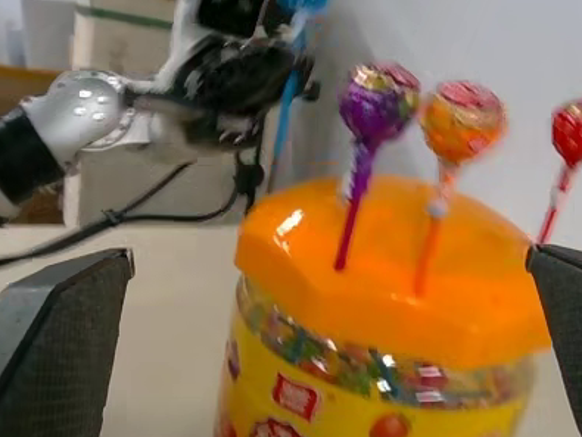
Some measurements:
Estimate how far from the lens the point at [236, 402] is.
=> around 0.241 m
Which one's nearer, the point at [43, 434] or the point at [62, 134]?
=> the point at [43, 434]
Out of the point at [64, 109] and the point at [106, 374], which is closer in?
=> the point at [106, 374]
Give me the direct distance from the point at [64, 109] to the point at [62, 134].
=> around 0.015 m
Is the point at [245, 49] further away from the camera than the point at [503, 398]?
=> yes
